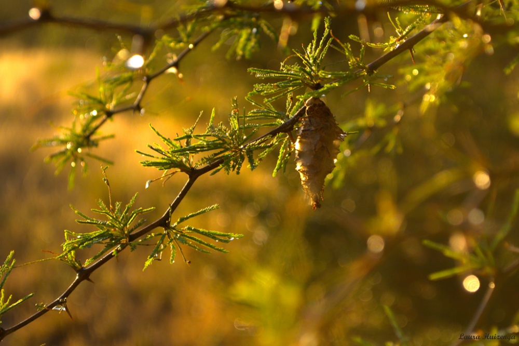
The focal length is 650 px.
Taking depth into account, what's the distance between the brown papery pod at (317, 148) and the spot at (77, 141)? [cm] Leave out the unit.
14.6

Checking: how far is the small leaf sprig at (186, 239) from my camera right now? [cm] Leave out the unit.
24.3

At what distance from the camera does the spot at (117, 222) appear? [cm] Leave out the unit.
24.2

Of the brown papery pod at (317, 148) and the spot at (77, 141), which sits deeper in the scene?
spot at (77, 141)

